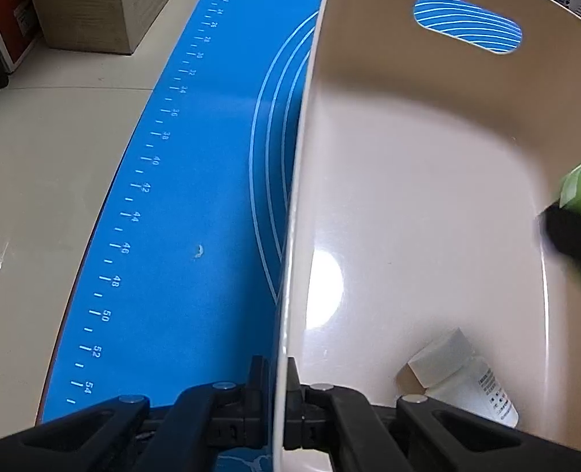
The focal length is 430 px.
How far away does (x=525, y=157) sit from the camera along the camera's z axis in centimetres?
30.2

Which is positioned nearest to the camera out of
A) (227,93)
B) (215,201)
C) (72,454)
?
(72,454)

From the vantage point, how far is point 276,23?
1.086ft

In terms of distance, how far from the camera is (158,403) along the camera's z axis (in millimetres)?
200

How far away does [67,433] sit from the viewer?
0.073 m

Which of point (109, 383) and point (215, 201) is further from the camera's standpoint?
point (215, 201)

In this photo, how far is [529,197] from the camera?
29.1 centimetres

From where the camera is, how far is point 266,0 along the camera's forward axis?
0.344m

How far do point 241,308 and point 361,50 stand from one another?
19.1 cm

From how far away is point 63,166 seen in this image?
756 millimetres

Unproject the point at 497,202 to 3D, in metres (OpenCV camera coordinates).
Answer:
(0.149, -0.026, 0.283)

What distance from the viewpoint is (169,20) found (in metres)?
0.976

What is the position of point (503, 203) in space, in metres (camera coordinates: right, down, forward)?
(0.154, -0.025, 0.283)

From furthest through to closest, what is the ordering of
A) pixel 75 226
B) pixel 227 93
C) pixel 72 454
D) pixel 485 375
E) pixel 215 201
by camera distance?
1. pixel 75 226
2. pixel 227 93
3. pixel 215 201
4. pixel 485 375
5. pixel 72 454

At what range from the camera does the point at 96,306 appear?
0.710 feet

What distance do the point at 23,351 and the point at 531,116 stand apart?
2.507 ft

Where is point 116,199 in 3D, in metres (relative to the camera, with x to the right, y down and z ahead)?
(-0.106, -0.023, 0.245)

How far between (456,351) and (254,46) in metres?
0.263

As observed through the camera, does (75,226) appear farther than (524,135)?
Yes

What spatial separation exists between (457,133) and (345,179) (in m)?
0.107

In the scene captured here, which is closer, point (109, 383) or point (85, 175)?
point (109, 383)

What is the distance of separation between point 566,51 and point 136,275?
1.055 ft

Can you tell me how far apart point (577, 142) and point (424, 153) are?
0.119 meters
